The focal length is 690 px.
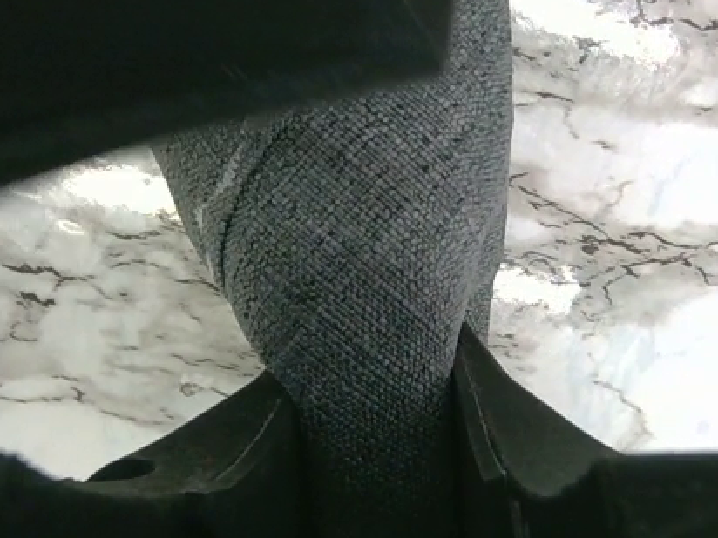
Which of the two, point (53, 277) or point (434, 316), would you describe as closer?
point (434, 316)

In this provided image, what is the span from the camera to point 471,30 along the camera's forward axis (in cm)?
10.0

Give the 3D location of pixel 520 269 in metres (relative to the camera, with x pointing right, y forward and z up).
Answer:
(0.036, 0.150, 0.000)

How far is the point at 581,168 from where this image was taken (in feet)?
0.466

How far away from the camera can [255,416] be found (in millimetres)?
96

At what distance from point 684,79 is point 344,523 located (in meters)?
0.109

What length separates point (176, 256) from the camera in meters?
0.146

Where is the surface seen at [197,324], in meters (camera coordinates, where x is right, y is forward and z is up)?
(-0.035, 0.153, -0.012)

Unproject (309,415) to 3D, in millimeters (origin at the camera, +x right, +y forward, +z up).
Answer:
(-7, 102, -22)

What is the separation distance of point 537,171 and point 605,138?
0.016 meters

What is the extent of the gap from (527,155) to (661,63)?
0.033 m

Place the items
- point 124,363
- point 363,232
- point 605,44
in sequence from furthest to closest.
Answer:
point 124,363 → point 605,44 → point 363,232

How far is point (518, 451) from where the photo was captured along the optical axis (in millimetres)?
79

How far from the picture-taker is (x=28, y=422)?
16.0 cm

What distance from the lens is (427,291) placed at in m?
0.103

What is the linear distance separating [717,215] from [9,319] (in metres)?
0.156

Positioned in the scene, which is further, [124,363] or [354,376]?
[124,363]

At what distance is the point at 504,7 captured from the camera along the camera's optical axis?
0.374ft

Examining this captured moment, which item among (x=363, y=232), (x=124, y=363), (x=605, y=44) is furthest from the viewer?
(x=124, y=363)

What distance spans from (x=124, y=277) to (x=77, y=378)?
2.7 cm

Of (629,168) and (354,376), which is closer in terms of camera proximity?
(354,376)

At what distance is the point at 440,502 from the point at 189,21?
8.8cm

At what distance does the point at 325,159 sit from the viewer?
0.095 m
